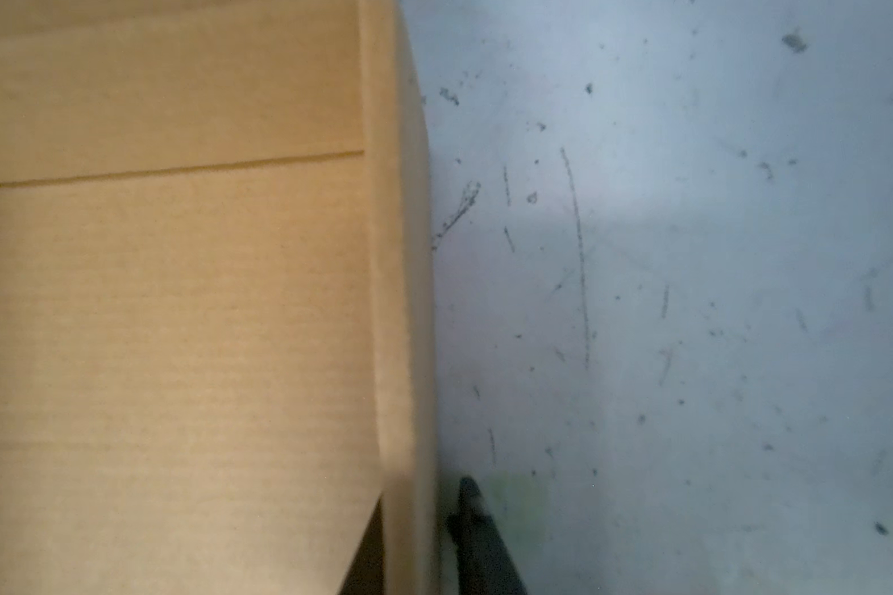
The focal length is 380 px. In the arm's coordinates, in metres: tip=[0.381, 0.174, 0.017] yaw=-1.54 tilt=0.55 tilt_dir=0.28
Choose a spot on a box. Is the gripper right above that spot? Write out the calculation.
Box: at (153, 382)
Going straight down, the gripper lands at: (425, 494)
Offset right in the image ≈ -0.074 m
Offset up in the image ≈ 0.024 m
Image right, in the arm's axes = (cos(yaw), sin(yaw)) = (cos(-1.54), sin(-1.54)) = (0.031, -1.000)
Image up, in the arm's axes = (-sin(yaw), cos(yaw)) = (1.000, 0.031)
Move = offset right × image right + offset up × image up = -0.074 × (0.031, -1.000) + 0.024 × (1.000, 0.031) = (0.022, 0.075) m
Target = tip + move = (0.381, 0.174) + (0.022, 0.075) = (0.403, 0.249) m
Distance to move = √(0.022² + 0.075²) = 0.078 m
Lined up (within 0.02 m)? 0.078 ≥ 0.02, so no
